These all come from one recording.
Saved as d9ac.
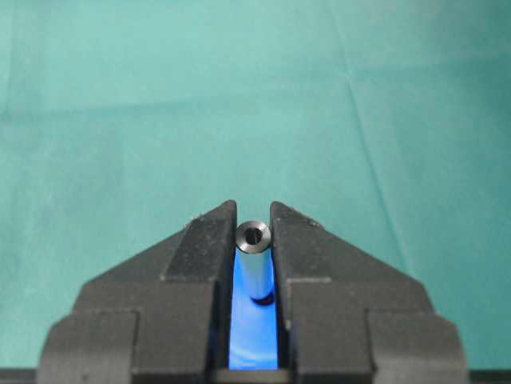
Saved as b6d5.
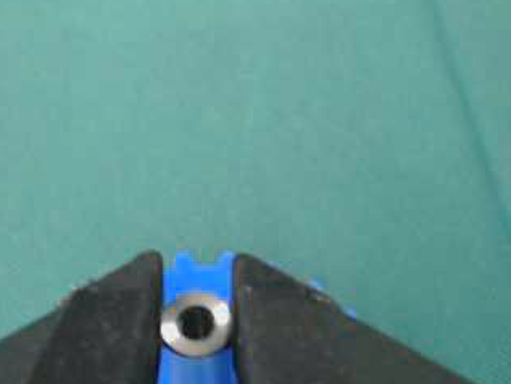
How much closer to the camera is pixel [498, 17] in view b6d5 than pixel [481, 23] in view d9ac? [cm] 9.6 cm
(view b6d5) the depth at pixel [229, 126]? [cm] 27.2 cm
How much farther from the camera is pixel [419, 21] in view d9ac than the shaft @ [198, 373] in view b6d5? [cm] 24.1 cm
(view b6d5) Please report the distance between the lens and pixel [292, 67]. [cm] 28.2 cm
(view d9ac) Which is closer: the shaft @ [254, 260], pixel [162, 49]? the shaft @ [254, 260]
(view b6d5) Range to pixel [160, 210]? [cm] 25.9 cm
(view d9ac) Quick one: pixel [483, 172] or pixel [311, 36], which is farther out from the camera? pixel [311, 36]
